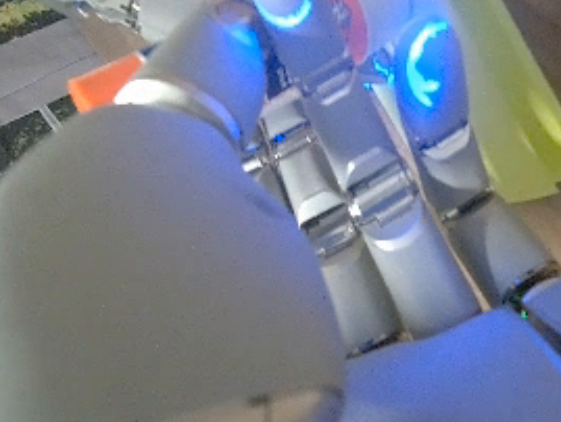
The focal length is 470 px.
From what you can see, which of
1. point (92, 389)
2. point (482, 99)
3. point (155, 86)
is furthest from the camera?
point (482, 99)

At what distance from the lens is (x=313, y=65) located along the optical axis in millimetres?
107

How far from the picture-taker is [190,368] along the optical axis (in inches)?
1.89

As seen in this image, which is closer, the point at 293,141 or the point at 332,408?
the point at 332,408

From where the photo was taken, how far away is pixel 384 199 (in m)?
0.103

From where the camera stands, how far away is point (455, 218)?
0.360ft

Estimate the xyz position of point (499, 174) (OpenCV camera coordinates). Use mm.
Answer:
(86, -13, 171)

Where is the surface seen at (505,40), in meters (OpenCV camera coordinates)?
(0.073, -0.051, 0.142)

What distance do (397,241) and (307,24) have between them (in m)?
0.048

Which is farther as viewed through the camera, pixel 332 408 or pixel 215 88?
pixel 215 88

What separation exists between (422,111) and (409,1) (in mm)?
65

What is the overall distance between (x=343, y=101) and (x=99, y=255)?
0.227 ft

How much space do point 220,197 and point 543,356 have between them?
49 millimetres

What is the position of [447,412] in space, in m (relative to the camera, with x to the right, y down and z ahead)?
(0.022, 0.024, 0.056)

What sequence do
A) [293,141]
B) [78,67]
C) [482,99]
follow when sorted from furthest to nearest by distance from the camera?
[78,67] → [482,99] → [293,141]

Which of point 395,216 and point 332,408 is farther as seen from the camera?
point 395,216

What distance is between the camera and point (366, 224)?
0.349 feet

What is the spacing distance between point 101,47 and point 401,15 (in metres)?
0.691

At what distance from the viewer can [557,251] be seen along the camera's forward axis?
0.537 feet

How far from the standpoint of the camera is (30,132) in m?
0.762

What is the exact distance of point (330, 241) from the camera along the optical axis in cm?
11.5

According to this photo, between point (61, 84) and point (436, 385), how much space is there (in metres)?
0.855

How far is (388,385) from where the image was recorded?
0.202ft
